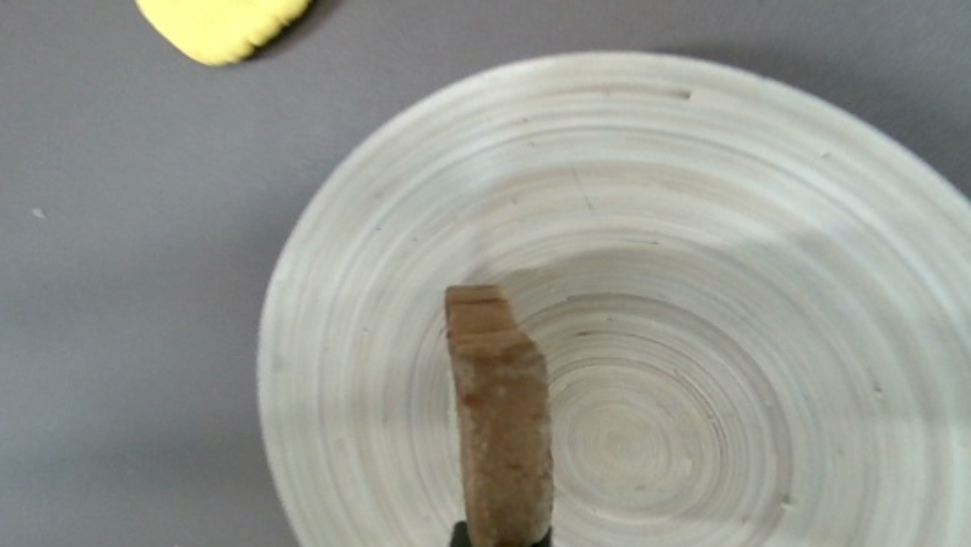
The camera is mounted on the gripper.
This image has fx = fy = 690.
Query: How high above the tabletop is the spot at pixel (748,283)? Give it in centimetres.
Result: It's 1.7 cm up.
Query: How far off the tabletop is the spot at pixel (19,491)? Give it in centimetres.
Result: It's 0.0 cm up.
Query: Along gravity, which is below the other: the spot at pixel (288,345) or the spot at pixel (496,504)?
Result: It's the spot at pixel (288,345).
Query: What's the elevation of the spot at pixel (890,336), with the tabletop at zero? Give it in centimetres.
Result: It's 2.3 cm up.
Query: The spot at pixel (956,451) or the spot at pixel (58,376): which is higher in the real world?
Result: It's the spot at pixel (956,451).
